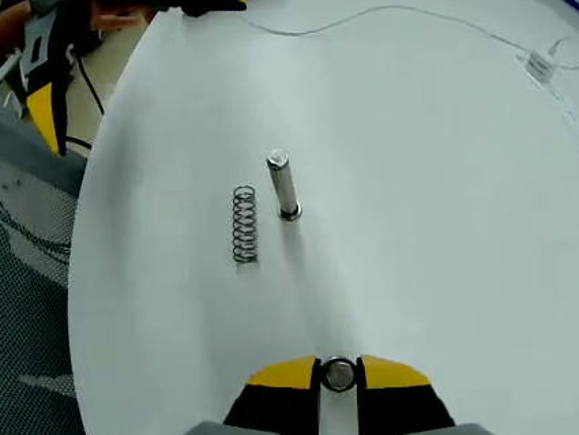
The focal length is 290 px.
> Tell me the distance from the viewpoint to point 176,405. (in m)
Close to 0.147 m.
> Estimate how far from the lens point 544,314 is. (in m)
0.134 m.
> Point 357,156 — depth (m)?
Approximately 0.214 m.
